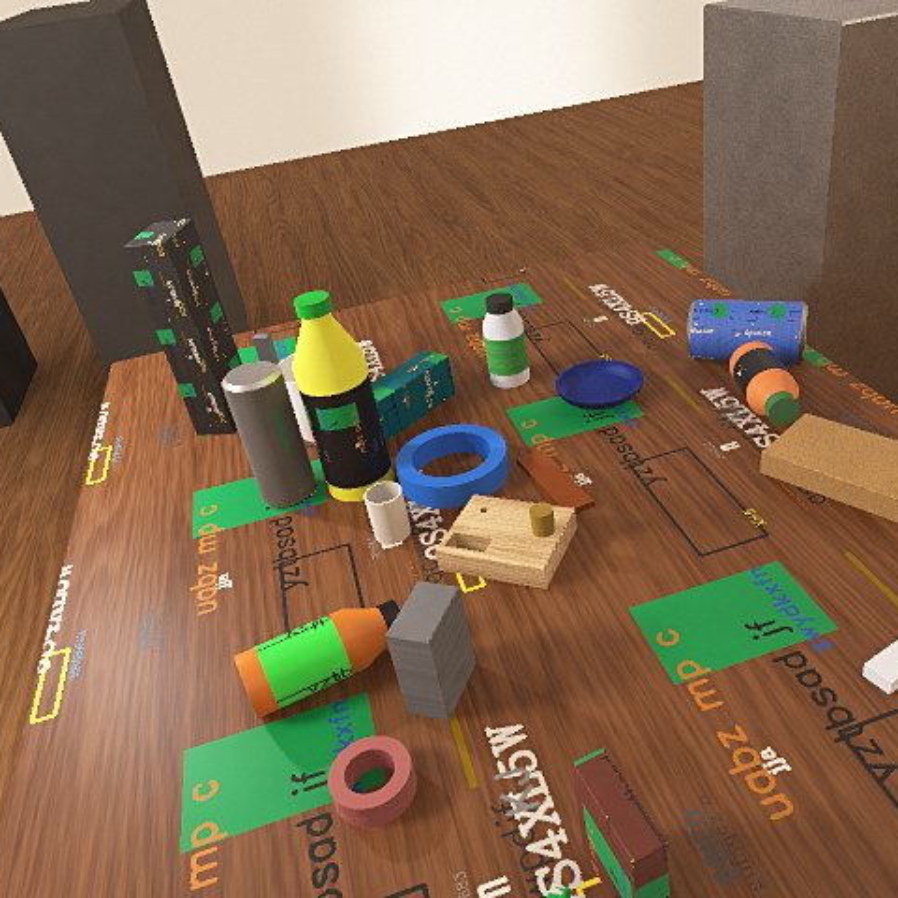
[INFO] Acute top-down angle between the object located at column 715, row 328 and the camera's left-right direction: 23°
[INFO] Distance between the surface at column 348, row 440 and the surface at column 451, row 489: 10.3 cm
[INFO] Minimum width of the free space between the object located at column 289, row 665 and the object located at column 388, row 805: 6.1 cm
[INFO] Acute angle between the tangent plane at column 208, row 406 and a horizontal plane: 90°
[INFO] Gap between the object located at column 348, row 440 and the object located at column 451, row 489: 0.7 cm
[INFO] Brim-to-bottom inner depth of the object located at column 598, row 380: 1.2 cm
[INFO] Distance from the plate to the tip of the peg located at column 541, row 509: 2.1 cm
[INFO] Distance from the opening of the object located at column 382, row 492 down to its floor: 3.7 cm
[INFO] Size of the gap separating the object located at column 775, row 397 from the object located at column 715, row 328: 1.2 cm
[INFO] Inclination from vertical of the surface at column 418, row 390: 1°
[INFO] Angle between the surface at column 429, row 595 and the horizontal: 0°
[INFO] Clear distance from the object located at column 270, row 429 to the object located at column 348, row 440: 1.1 cm
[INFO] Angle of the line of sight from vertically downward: 58°
